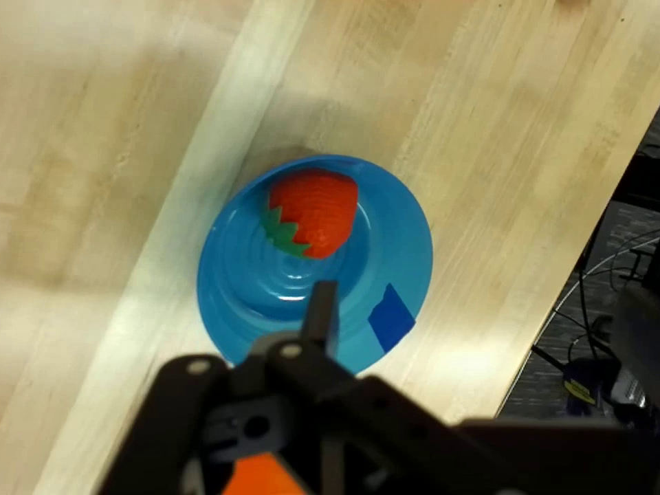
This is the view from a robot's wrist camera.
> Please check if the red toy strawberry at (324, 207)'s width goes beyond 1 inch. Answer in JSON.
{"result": true}
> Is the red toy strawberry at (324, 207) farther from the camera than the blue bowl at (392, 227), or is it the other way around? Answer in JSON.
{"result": "blue bowl"}
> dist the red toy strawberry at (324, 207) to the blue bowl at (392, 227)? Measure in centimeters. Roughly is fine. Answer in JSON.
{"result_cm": 6}
